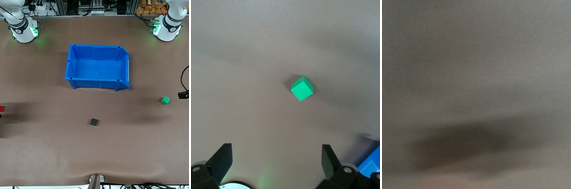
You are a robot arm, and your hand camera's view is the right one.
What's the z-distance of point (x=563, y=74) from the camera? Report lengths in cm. Looks like 16.2 centimeters.
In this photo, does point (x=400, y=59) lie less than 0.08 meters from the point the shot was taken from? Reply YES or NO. NO
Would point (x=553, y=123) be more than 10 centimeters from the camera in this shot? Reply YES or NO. YES
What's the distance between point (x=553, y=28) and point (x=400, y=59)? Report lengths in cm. Somewhere around 7.9 centimeters.
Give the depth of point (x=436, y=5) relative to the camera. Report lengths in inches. Its depth is about 5.5 inches.
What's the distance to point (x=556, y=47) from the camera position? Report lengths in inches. Maybe 6.1 inches.
